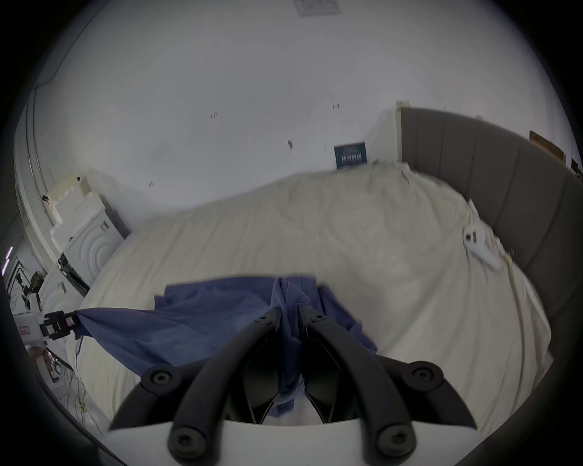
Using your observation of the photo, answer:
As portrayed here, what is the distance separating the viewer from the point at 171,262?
1.778ft

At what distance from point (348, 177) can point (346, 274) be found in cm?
51.3

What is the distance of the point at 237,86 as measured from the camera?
61.4 cm

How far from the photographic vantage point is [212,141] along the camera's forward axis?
782 millimetres

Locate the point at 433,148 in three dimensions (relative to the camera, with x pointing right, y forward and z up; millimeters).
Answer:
(541, 460, 324)

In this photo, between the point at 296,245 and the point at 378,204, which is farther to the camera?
the point at 378,204

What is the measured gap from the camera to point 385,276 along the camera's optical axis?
0.312 metres

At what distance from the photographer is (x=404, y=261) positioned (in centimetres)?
32.0

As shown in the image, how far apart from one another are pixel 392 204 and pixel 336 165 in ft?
1.642

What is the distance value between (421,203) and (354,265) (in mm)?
320

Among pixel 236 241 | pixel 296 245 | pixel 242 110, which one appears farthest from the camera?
pixel 242 110

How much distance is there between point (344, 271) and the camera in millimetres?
353

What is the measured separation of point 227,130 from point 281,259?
2.449ft

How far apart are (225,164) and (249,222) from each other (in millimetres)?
472

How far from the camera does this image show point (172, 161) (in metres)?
0.829

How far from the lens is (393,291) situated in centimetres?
28.2

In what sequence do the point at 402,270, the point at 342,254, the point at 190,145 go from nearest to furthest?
the point at 402,270
the point at 342,254
the point at 190,145

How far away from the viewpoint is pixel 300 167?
0.898 m

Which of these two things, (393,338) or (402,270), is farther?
(402,270)

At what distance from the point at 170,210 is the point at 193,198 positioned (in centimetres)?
24.2

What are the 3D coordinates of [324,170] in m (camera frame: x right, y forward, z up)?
(0.182, 0.903, 0.351)

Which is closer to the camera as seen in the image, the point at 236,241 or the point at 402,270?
the point at 402,270

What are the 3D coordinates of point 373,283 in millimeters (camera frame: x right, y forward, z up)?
(161, 309, -100)
